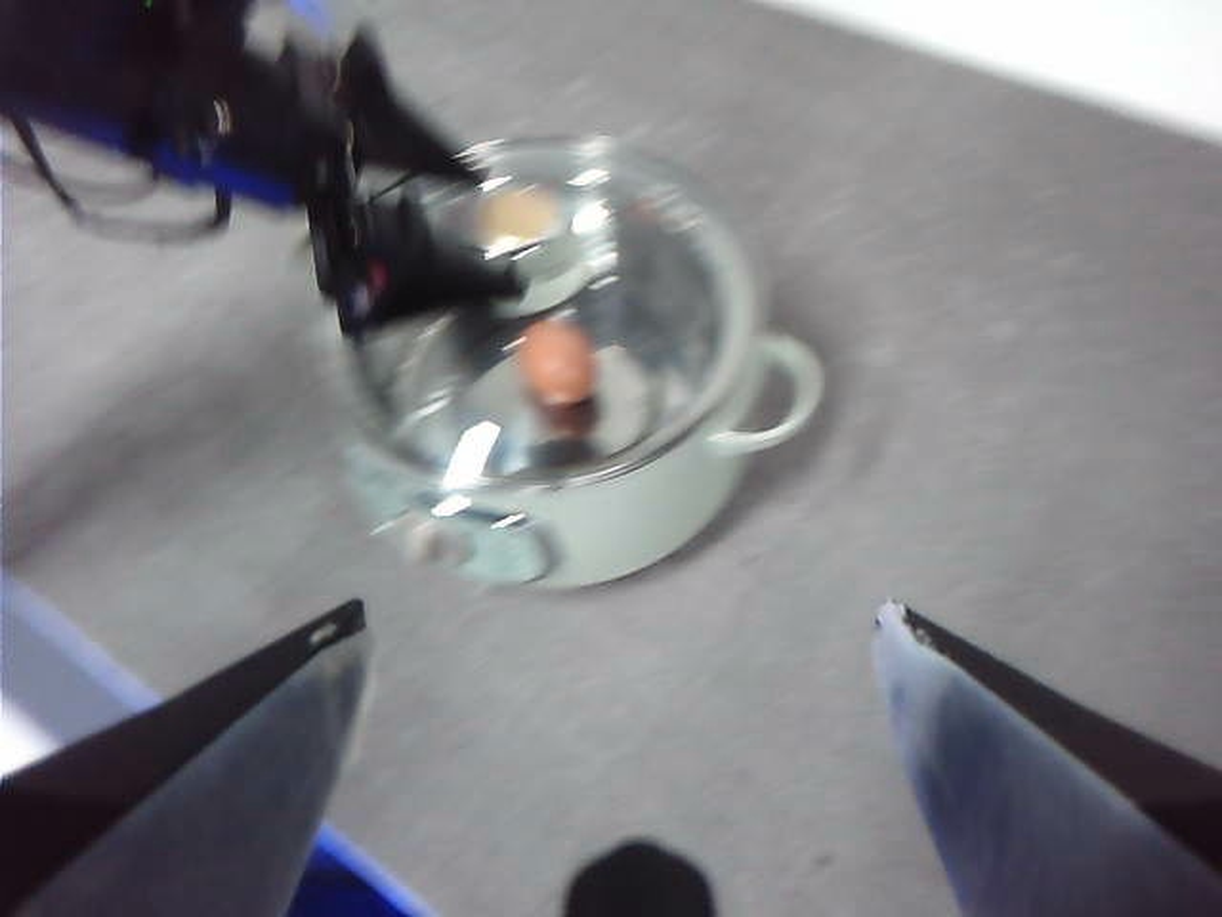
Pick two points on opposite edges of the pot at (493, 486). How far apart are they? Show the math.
Real size ≈ 25.3 cm
Opposite edges: (388, 535), (715, 208)
Size in the image = √((715 - 388)² + (535 - 208)²) = 462 px
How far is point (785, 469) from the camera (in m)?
0.56
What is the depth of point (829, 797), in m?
0.45
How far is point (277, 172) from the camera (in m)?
0.36
